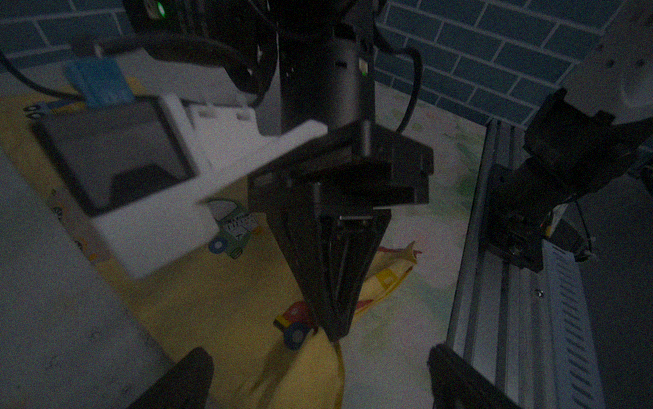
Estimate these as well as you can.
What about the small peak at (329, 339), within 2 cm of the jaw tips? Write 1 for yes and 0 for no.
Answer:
0
